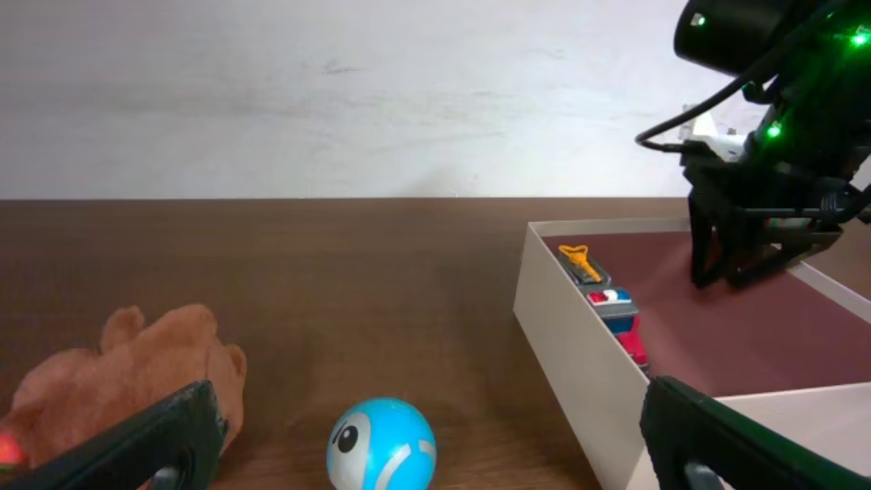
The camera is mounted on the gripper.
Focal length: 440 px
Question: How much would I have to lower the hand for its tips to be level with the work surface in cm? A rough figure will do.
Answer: The tips are 18 cm up.

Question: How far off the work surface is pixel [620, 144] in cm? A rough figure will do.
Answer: It's 8 cm up.

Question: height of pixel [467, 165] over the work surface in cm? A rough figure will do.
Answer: Its height is 5 cm.

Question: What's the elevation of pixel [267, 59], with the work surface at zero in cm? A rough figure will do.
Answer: It's 17 cm up.

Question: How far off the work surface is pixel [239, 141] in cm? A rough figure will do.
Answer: Its height is 8 cm.

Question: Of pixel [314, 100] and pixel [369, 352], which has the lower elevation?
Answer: It's pixel [369, 352].

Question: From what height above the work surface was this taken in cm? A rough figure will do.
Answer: It's 25 cm up.

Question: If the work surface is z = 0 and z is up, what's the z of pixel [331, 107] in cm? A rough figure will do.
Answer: Its height is 12 cm.

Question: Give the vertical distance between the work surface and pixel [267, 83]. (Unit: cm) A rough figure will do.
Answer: It's 15 cm up.

